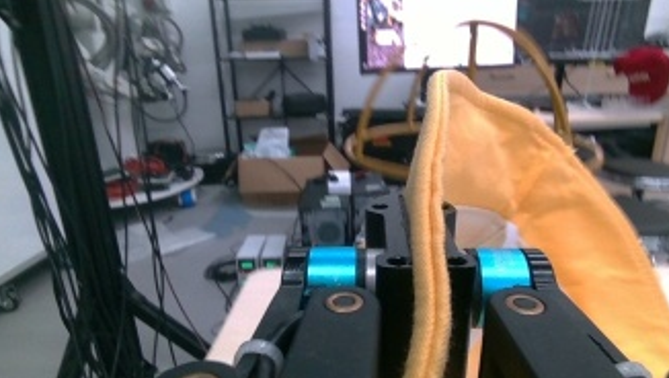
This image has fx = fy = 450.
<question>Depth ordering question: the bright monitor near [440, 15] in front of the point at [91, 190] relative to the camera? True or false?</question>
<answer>false</answer>
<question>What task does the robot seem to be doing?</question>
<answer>Lifting or handling a cloth item</answer>
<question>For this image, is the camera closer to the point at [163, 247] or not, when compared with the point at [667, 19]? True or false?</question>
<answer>true</answer>
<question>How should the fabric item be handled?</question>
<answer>Grip it firmly by its edge and move it slowly so it doesn't slip or snag.</answer>
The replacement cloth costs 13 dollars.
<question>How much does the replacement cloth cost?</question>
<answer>13 dollars</answer>
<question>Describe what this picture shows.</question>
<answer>A black gripper with blue parts holds up a yellow-orange fabric item in a cluttered room with shelves, a cardboard box, cables and screens in the background.</answer>
